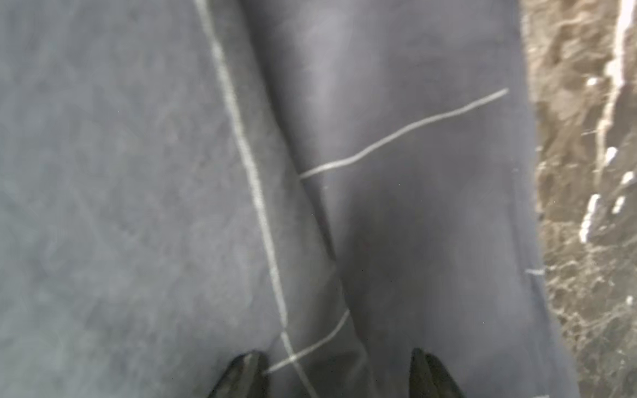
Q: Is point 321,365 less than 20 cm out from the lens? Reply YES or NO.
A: YES.
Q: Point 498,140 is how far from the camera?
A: About 11.2 cm.
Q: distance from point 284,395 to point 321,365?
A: About 1.1 cm.
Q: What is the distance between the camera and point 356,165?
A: About 10.1 cm.
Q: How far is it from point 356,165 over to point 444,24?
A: About 4.4 cm.
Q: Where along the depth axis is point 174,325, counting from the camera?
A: About 8.9 cm.
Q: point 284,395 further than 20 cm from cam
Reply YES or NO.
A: NO.
